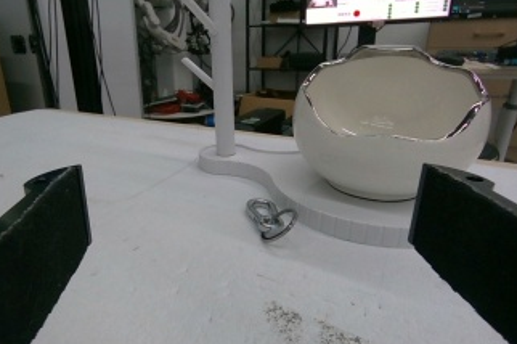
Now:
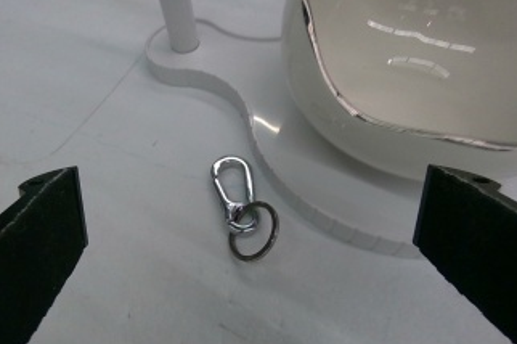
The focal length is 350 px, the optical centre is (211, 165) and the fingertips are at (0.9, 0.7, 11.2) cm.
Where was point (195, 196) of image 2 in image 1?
[234, 218]
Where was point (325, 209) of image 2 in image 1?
[329, 212]
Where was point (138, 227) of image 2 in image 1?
[193, 230]
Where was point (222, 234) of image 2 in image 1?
[256, 234]
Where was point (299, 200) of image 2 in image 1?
[310, 211]
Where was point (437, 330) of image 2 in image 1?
[421, 279]
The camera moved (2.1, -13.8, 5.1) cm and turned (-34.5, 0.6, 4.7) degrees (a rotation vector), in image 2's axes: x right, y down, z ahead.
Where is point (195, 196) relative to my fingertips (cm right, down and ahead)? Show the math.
In image 1: (234, 218)
Lens distortion: small
Without the rotation = (234, 218) rotated by (34.5, -0.6, -4.7) degrees = (228, -7)
Shift in y = -7 − 196 = -203 px
Pixels from centre = -7 − 165 = -172 px
Depth = (focal length × move down − pixels from centre × move ahead) / shift = (350 × (-13.8) − (-172) × 5.1) / (-203) = (-4830 − (-877.2)) / (-203) = -3952.8 / (-203) = 19.5 cm
Right of the camera = (x − centre x) × depth / focal length = (195 − 211) × 19.5 / 350 = -0.9 cm
Down from the camera = (y − centre y) × depth / focal length = (196 − 165) × 19.5 / 350 = 1.7 cm
From the fingertips = (right, down, depth) − fingertips = (-0.9, 1.7, 19.5) − (0.9, 0.7, 11.2) = (-1.8, 1.0, 8.3) cm
Between the fingers? no
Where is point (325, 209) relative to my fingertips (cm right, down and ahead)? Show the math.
In image 1: (329, 212)
Lens distortion: small
Without the rotation = (329, 212) rotated by (34.5, -0.6, -4.7) degrees = (333, -23)
Shift in y = -23 − 209 = -232 px
Pixels from centre = -23 − 165 = -188 px
Depth = (focal length × move down − pixels from centre × move ahead) / shift = (350 × (-13.8) − (-188) × 5.1) / (-232) = (-4830 − (-958.8)) / (-232) = -3871.2 / (-232) = 16.7 cm
Right of the camera = (x − centre x) × depth / focal length = (325 − 211) × 16.7 / 350 = 5.4 cm
Down from the camera = (y − centre y) × depth / focal length = (209 − 165) × 16.7 / 350 = 2.1 cm
From the fingertips = (right, down, depth) − fingertips = (5.4, 2.1, 16.7) − (0.9, 0.7, 11.2) = (4.5, 1.4, 5.5) cm
Between the fingers? no
